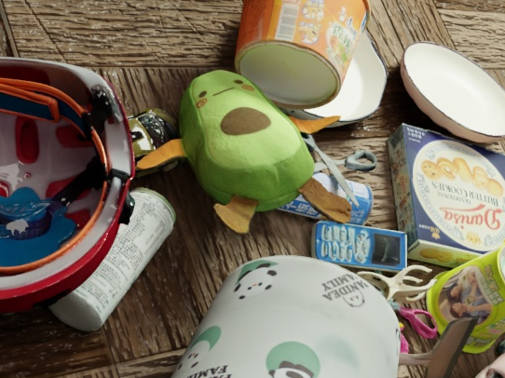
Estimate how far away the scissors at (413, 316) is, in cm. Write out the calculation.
Opposite edges: (362, 270), (408, 353)
Actual size across the view ≈ 11.2 cm
Size in pixels = √((408 - 362)² + (353 - 270)²) = 95 px
Focal length ≈ 850 px
Depth = focal length × actual size / size in pixels = 850 × 11.2 / 95 = 100.2 cm
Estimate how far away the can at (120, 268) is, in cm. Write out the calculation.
Opposite edges: (163, 196), (70, 326)
Actual size across the view ≈ 15.3 cm
Size in pixels = √((163 - 70)² + (326 - 196)²) = 160 px
Depth = focal length × actual size / size in pixels = 850 × 15.3 / 160 = 81.3 cm
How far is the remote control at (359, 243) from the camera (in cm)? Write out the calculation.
Opposite edges: (312, 240), (407, 253)
Actual size across the view ≈ 11.2 cm
Size in pixels = √((407 - 312)² + (253 - 240)²) = 96 px
Depth = focal length × actual size / size in pixels = 850 × 11.2 / 96 = 99.2 cm
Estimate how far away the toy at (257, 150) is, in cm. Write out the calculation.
Opposite edges: (180, 106), (350, 217)
Actual size across the view ≈ 21.1 cm
Size in pixels = √((350 - 180)² + (217 - 106)²) = 203 px
Depth = focal length × actual size / size in pixels = 850 × 21.1 / 203 = 88.3 cm
